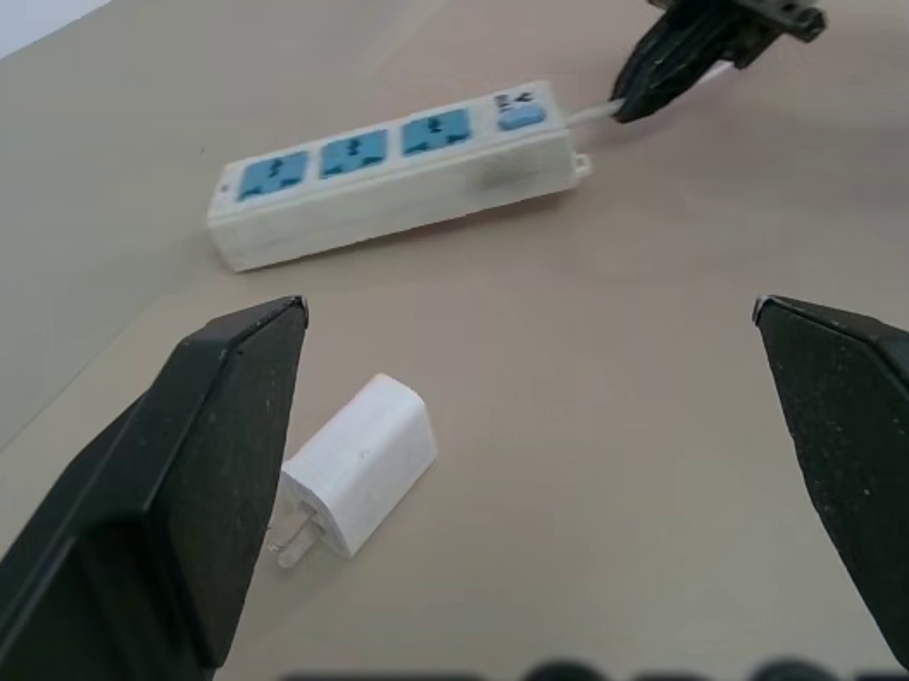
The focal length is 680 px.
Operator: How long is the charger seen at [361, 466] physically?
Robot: About 68mm.
